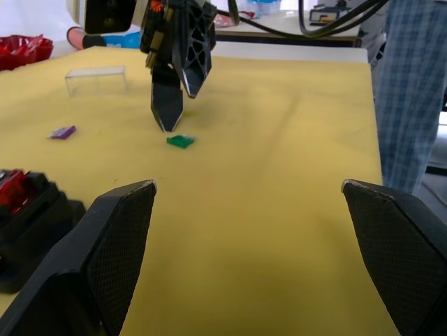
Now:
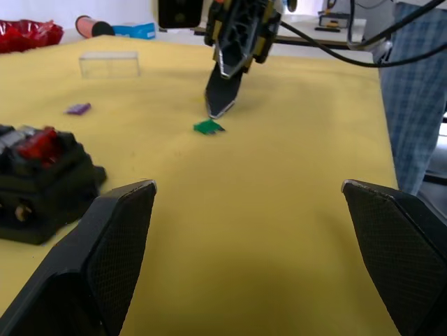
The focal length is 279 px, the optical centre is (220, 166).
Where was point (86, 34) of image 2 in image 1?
[77, 45]
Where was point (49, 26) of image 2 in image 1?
[38, 40]
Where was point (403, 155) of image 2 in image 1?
[403, 149]
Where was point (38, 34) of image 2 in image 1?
[27, 50]
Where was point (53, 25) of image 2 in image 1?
[43, 39]
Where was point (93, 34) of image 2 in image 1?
[83, 46]
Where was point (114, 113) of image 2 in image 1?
[98, 136]
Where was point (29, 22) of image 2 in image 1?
[20, 37]
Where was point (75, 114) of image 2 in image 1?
[59, 139]
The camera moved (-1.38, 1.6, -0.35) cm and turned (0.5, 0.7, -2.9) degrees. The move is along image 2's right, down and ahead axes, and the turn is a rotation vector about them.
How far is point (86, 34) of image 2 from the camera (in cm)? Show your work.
Match in image 1: (77, 45)
Lens distortion: small
Without the rotation = (77, 45) rotated by (-0.5, -0.7, 2.9) degrees = (80, 40)
Parallax in x = 80 − 86 = -6 px, too small to triangulate
Depth by eye ≈ 63.9 cm
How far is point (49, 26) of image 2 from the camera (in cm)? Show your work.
Match in image 1: (38, 40)
Lens distortion: small
Without the rotation = (38, 40) rotated by (-0.5, -0.7, 2.9) degrees = (40, 33)
Parallax in x = 40 − 49 = -9 px, too small to triangulate
Depth by eye ≈ 52.7 cm
